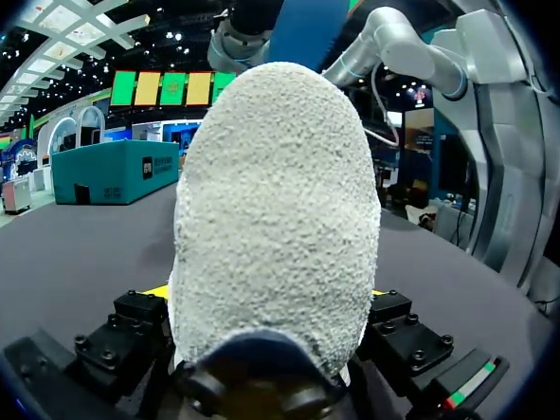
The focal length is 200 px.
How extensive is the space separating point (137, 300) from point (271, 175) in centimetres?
7.6

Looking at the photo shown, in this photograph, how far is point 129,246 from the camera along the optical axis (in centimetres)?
18.7

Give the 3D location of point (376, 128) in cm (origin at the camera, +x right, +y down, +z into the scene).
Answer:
(137.0, -113.9, 242.2)

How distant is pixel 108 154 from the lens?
0.968ft

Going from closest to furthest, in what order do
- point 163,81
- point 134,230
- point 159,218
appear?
1. point 134,230
2. point 159,218
3. point 163,81

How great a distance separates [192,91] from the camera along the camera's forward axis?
14.051 ft

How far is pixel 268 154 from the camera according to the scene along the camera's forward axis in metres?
0.056

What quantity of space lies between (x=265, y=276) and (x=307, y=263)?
0.012 meters

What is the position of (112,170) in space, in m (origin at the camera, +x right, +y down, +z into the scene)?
(-0.352, -0.085, 0.308)

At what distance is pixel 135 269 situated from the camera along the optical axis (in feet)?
0.491

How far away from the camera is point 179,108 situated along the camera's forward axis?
430.5cm

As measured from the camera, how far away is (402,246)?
0.828 ft

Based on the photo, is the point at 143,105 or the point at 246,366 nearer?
the point at 246,366

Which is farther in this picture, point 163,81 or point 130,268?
point 163,81

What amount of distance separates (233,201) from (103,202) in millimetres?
465

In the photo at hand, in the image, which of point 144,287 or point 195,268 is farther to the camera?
point 144,287

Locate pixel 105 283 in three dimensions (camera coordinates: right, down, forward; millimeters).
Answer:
(-152, 66, 117)

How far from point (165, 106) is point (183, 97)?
0.541 m

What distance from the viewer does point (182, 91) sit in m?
4.165

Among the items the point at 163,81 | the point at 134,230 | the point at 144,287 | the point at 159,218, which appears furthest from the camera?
the point at 163,81

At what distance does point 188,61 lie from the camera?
3898 millimetres

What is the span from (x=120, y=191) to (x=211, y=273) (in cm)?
42.3

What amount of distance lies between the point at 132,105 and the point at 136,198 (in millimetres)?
5522
